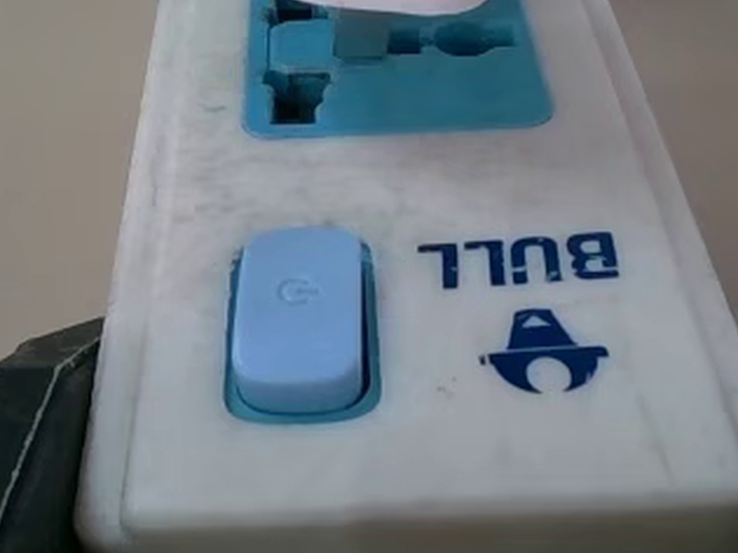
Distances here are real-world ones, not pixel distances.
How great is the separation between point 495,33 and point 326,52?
0.063 feet

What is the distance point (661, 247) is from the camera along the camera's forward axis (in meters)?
0.083

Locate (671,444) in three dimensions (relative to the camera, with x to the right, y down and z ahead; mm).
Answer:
(23, 13, 70)

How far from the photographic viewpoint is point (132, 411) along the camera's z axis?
0.072m

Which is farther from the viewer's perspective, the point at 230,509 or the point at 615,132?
the point at 615,132

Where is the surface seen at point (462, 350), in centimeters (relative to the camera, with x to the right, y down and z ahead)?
(0.8, 0.6, 7.5)

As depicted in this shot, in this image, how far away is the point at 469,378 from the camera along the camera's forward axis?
0.074 m

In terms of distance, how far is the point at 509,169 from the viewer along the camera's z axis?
0.290 ft

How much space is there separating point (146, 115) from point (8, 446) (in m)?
0.042

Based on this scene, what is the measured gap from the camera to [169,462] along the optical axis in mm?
69

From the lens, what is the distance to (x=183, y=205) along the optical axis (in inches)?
3.41

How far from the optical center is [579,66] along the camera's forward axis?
0.099 meters

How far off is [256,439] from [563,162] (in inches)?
1.58

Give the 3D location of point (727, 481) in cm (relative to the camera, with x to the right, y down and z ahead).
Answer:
(2.6, 1.5, 6.8)

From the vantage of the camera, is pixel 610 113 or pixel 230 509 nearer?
pixel 230 509

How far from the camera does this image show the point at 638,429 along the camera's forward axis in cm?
7.1

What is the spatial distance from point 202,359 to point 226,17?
0.158 ft

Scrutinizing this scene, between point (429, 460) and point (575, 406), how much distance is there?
12 mm

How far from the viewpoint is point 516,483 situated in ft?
0.224
